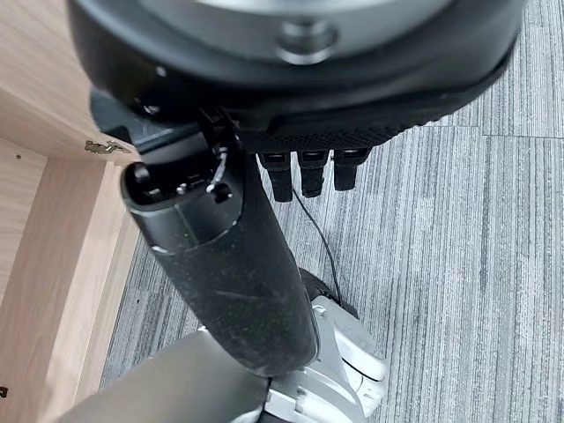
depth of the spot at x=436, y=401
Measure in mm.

483

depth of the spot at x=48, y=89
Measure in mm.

409

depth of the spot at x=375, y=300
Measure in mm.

543

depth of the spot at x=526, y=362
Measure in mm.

466

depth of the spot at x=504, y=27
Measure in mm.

51

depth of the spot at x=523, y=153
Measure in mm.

541

